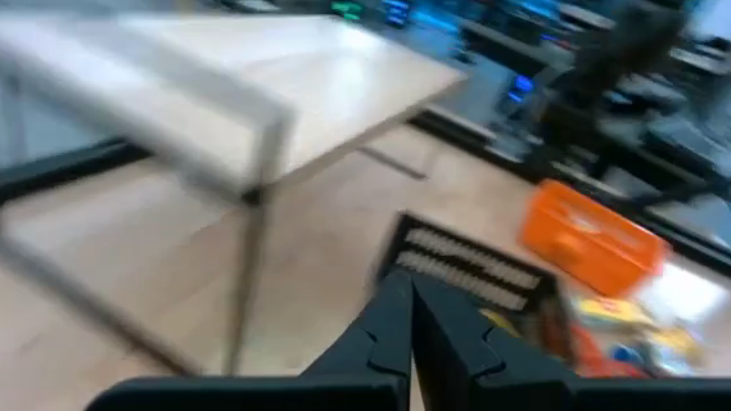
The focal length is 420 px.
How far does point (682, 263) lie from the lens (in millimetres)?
598

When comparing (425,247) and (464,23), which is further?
(464,23)

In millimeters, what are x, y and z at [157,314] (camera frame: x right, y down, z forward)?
(-139, 73, 276)

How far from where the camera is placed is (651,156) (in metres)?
0.81

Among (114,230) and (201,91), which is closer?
(201,91)

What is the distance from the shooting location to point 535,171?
671 millimetres

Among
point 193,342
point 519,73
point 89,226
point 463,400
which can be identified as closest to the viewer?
point 463,400

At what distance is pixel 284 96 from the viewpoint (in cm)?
25.9

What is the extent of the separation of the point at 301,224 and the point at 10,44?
0.25 m

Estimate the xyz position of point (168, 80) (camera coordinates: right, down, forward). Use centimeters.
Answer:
(-10.7, -6.8, 22.6)

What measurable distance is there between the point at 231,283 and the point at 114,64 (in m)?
0.17

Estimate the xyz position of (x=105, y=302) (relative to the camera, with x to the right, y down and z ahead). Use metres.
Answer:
(-0.170, 0.064, 0.271)

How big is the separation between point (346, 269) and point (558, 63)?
34.32 inches

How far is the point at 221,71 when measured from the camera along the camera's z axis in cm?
26.2

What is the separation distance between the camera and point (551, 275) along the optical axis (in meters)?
0.36

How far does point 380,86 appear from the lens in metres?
0.34

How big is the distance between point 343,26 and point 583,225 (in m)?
0.39

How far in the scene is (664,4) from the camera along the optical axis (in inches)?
17.90

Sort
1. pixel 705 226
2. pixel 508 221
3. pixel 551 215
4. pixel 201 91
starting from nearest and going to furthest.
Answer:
1. pixel 201 91
2. pixel 551 215
3. pixel 508 221
4. pixel 705 226

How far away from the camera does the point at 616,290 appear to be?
44.5cm

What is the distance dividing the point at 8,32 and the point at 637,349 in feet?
1.67

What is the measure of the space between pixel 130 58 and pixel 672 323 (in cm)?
56.8
